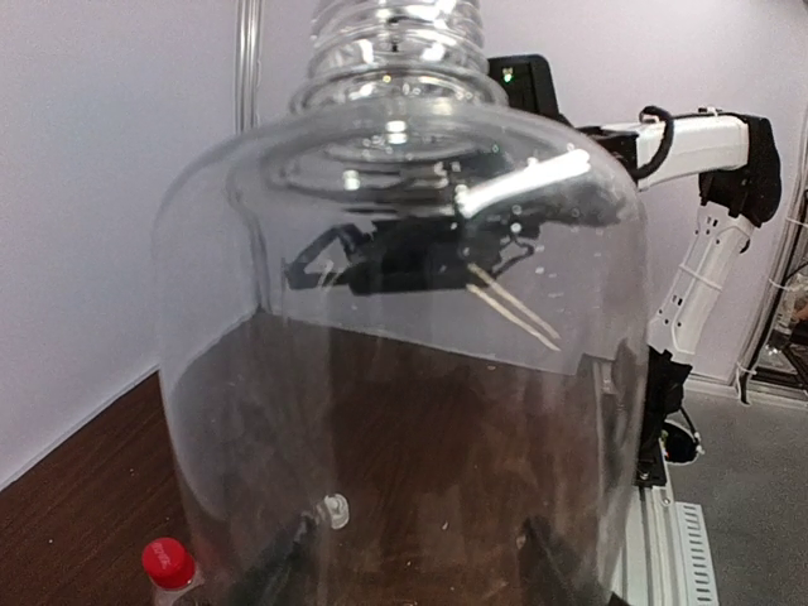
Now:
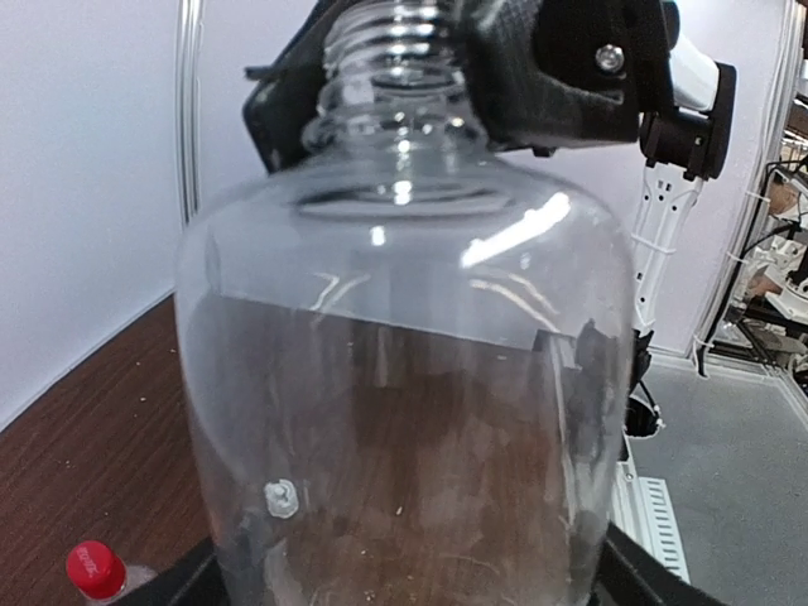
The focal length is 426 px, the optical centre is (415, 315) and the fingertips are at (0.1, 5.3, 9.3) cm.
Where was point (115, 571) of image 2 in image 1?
[186, 566]
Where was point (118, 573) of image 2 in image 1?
[187, 568]
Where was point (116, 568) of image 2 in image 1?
[187, 563]
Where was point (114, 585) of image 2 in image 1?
[183, 578]
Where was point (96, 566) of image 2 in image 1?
[170, 559]
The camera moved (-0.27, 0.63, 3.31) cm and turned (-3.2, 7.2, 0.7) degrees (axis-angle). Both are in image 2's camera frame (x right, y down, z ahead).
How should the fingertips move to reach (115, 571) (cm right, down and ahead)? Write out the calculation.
In image 1: (186, 566)
Lens distortion: too large to triangulate
Estimated depth ≈ 15.7 cm
Right of the camera ≈ -15.7 cm
Down from the camera ≈ 13.4 cm
Offset = (right, down, depth) - fingertips = (-15.7, 13.4, 15.7) - (0.1, 5.3, 9.3) = (-15.8, 8.1, 6.4) cm
Would closing now pinch that exact spot? no
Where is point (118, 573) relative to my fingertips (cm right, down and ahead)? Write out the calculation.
In image 1: (187, 568)
Lens distortion: too large to triangulate
Estimated depth ≈ 15.8 cm
Right of the camera ≈ -15.7 cm
Down from the camera ≈ 13.6 cm
Offset = (right, down, depth) - fingertips = (-15.7, 13.6, 15.8) - (0.1, 5.3, 9.3) = (-15.8, 8.3, 6.5) cm
Would closing now pinch that exact spot? no
